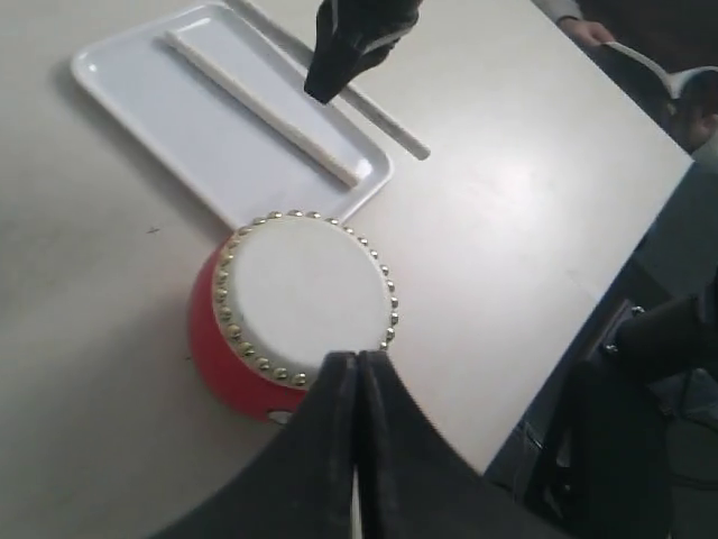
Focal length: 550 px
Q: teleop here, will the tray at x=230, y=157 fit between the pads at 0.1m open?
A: No
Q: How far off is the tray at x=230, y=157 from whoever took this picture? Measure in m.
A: 0.498m
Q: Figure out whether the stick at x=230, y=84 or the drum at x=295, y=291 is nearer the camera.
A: The drum
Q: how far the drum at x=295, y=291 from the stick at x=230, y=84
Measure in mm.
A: 280mm
